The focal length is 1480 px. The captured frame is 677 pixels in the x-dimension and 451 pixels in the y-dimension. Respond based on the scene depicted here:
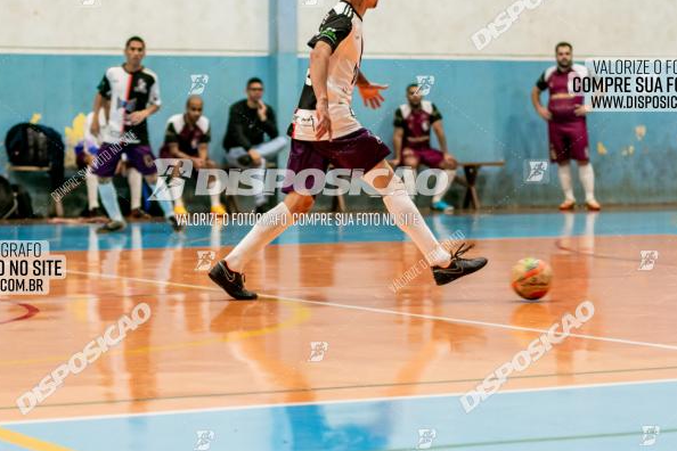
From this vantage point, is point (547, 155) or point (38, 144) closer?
point (38, 144)

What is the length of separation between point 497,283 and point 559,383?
5168 millimetres

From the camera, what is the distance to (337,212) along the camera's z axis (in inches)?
939

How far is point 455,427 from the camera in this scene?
5.65m

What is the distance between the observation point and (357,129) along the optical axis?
10331 mm

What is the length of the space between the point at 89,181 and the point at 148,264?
853 cm

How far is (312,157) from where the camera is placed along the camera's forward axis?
10398mm

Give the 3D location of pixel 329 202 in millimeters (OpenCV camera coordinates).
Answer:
(-139, -381, 24108)

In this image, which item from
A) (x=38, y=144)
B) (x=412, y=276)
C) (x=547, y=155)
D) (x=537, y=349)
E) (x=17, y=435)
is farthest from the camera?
(x=547, y=155)

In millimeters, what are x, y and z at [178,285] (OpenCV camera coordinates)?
(-1274, 476, 11769)

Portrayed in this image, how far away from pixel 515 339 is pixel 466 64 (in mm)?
17354

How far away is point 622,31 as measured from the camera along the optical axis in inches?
1039

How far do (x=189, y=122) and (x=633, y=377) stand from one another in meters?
16.1

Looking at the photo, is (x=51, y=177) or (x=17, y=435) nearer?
(x=17, y=435)

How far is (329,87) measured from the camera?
33.9ft

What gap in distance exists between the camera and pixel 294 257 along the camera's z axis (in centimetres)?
1461

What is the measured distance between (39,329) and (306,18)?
15.5 m

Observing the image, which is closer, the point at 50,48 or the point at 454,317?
the point at 454,317

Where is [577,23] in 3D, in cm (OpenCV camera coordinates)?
(420, -356, 2608)

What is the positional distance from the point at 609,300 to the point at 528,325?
5.60 ft

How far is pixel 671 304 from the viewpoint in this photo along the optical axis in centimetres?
1032

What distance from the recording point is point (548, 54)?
1025 inches

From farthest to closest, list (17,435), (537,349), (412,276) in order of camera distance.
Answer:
(412,276) → (537,349) → (17,435)
